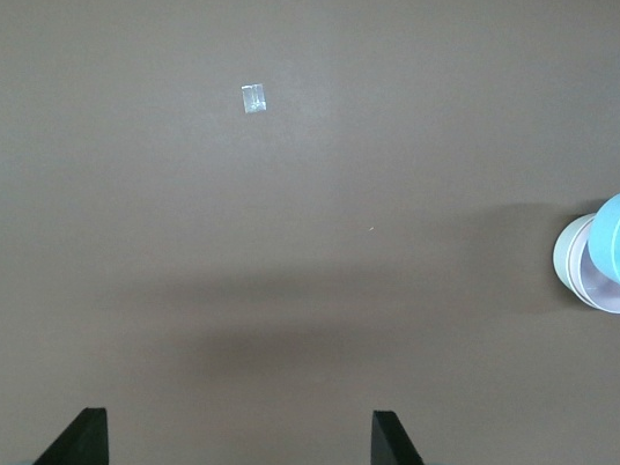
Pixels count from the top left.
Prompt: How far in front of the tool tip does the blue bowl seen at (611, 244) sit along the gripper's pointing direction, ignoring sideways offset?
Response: 26.6cm

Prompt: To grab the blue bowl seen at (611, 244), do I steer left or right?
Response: Right

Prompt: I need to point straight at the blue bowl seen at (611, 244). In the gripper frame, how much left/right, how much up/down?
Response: 33.6cm right, 4.5cm up

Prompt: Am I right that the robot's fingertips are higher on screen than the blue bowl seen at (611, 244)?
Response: No

